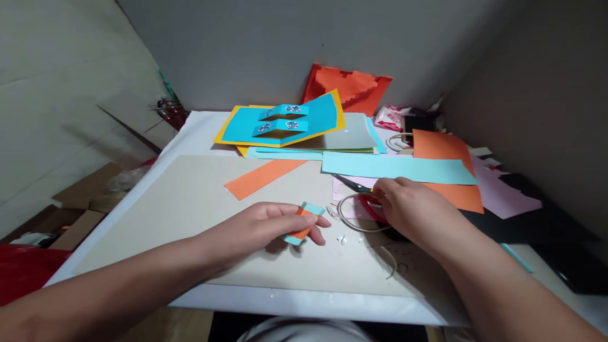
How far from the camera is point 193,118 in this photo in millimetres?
526

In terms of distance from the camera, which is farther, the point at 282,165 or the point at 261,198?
the point at 282,165

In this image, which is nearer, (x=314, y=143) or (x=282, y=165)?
(x=282, y=165)

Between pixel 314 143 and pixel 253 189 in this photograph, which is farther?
pixel 314 143

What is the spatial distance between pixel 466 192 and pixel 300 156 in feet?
1.014

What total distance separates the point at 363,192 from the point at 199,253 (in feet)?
0.862

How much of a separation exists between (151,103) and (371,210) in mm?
1901

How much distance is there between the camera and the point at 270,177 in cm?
32.4

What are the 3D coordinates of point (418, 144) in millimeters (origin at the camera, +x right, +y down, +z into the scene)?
(260, -79, 420)

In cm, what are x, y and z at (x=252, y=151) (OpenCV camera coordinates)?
(-11.3, -5.5, 37.8)

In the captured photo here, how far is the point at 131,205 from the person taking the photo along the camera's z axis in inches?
10.38

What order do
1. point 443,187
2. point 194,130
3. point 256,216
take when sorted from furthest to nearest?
point 194,130
point 443,187
point 256,216

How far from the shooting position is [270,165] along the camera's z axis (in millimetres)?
350

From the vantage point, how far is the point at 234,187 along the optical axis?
0.302m

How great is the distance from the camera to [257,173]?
1.083 feet

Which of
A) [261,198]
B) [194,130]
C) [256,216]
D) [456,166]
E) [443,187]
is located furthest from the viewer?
[194,130]

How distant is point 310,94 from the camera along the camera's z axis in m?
0.499

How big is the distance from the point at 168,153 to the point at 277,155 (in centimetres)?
25.5

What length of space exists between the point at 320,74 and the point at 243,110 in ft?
0.746

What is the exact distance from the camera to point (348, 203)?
0.290m

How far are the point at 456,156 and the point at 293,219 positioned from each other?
410 millimetres

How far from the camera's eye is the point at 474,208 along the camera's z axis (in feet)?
0.969

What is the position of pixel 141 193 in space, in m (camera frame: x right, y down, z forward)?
(-0.281, 0.051, 0.282)
